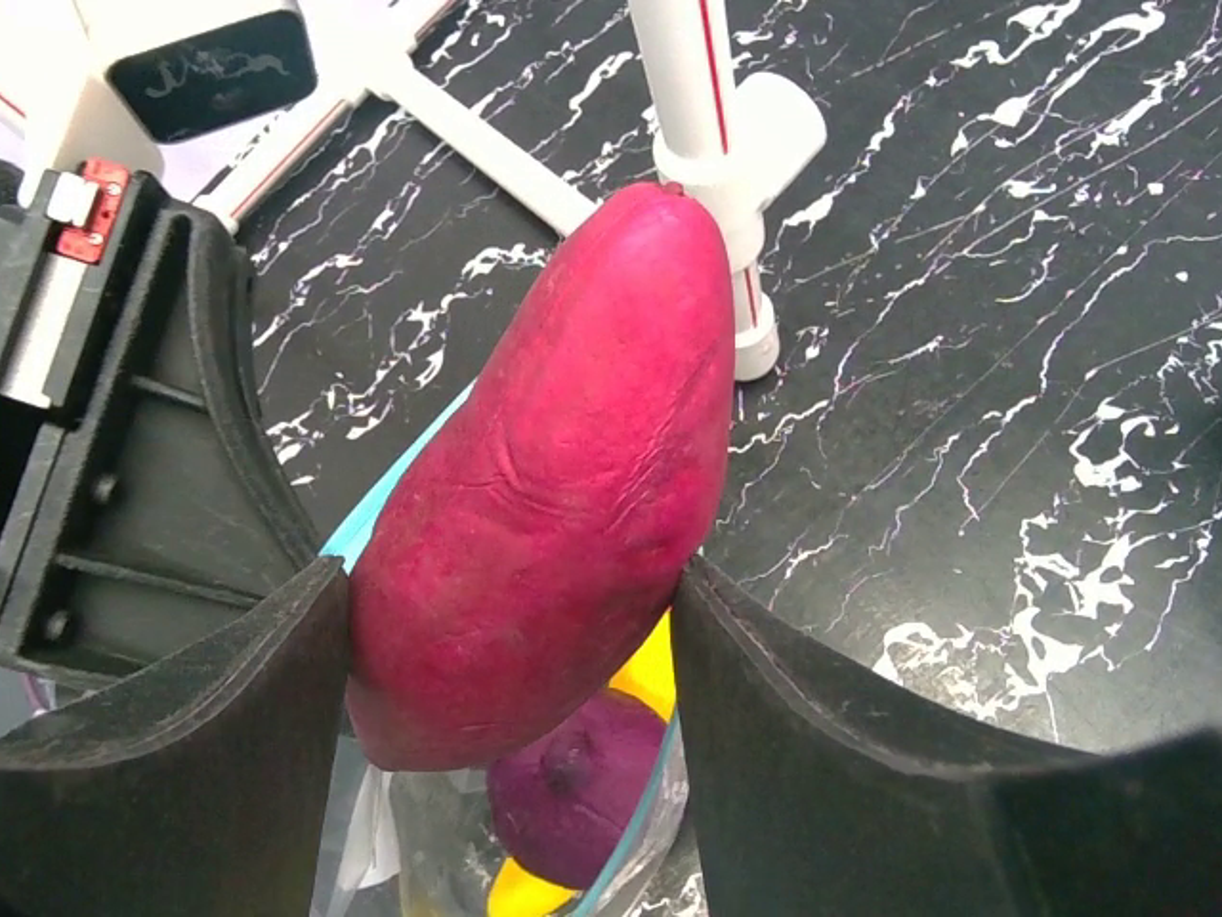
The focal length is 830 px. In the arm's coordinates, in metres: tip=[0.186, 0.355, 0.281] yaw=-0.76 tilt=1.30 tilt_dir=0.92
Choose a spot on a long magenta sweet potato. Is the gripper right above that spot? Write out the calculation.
Long magenta sweet potato: pixel (552, 478)
Where the gripper would land: (512, 573)
Error right in the picture ≈ 0.018 m
Error up in the picture ≈ 0.002 m
Picture right, in the arm's axes = (cos(yaw), sin(yaw)) = (cos(-0.76), sin(-0.76)) = (0.725, -0.689)
Picture up, in the arm's axes = (-sin(yaw), cos(yaw)) = (0.689, 0.725)
Move = error right × picture right + error up × picture up = 0.018 × (0.725, -0.689) + 0.002 × (0.689, 0.725) = (0.014, -0.011) m
Goal = tip + move = (0.186, 0.355) + (0.014, -0.011) = (0.200, 0.344) m
Distance to move = √(0.014² + (-0.011)²) = 0.018 m
Lined up (within 0.02 m)? 0.018 < 0.02, so yes
